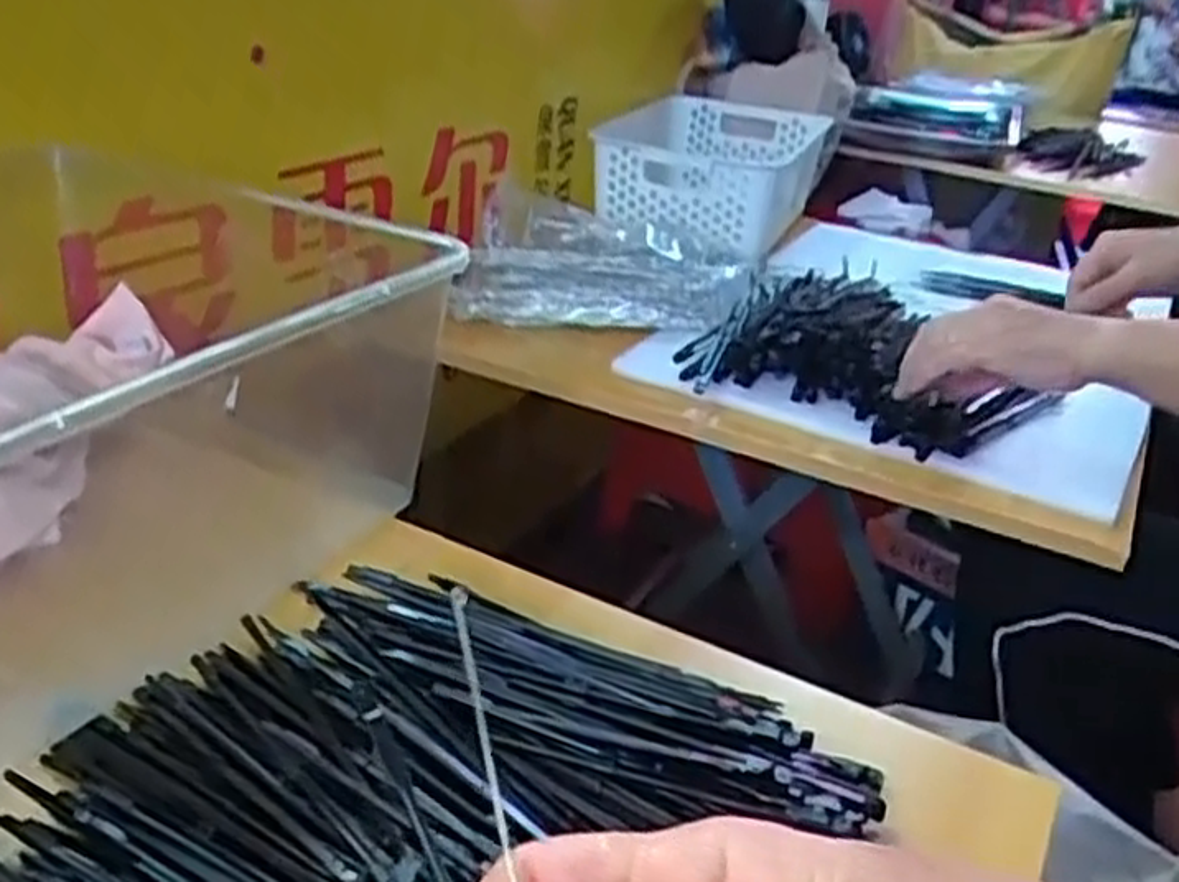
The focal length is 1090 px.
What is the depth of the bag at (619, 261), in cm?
98.1
